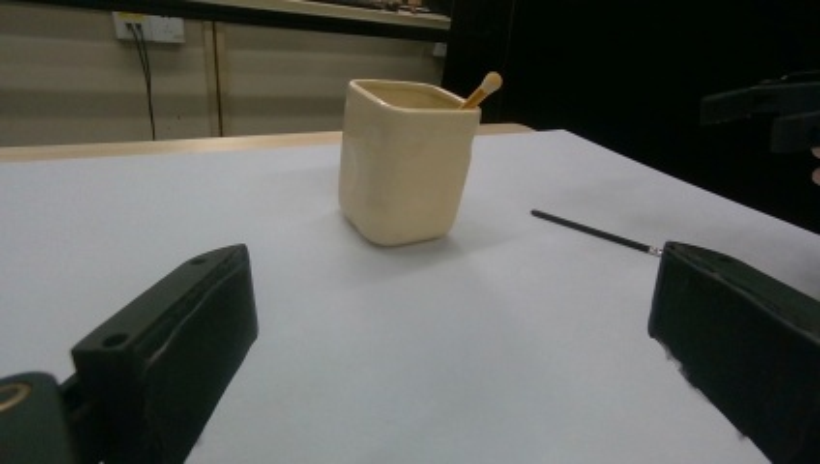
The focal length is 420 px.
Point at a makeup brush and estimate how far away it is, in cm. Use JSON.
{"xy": [490, 84], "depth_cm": 29.2}
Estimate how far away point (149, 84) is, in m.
1.228
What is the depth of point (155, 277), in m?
0.258
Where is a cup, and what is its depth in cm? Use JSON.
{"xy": [409, 132], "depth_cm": 27.4}
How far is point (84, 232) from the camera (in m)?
0.284
